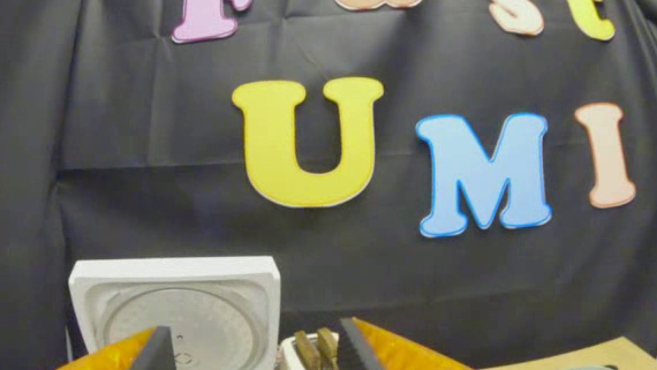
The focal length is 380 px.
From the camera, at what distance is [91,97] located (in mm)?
892

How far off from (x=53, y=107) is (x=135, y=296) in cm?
84.7

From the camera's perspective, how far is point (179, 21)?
92.1cm

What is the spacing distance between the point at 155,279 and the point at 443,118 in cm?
75.7

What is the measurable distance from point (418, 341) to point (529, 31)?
99.2cm

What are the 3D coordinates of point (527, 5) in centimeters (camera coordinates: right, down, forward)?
(63.1, -57.7, 85.9)

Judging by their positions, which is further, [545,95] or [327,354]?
[545,95]

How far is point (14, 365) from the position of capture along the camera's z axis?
0.59m

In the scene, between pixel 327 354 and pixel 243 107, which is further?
pixel 243 107

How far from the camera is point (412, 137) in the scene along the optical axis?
2.880ft

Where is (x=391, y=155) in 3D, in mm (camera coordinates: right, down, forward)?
(153, -80, 878)

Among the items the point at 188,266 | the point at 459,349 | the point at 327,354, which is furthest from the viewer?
the point at 459,349

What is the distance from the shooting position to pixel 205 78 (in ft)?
2.97

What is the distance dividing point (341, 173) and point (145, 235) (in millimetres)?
539

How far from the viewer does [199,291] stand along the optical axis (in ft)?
1.35

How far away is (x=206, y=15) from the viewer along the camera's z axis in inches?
36.38

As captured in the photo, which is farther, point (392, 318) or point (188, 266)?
point (392, 318)

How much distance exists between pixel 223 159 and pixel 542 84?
0.90 meters

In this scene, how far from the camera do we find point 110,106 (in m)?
0.89

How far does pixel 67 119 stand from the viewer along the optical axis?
2.888 feet

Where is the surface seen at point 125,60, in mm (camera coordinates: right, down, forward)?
(-588, -422, 908)

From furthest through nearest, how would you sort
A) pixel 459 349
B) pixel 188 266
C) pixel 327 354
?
pixel 459 349 > pixel 327 354 > pixel 188 266

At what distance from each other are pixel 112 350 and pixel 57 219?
3.334 feet
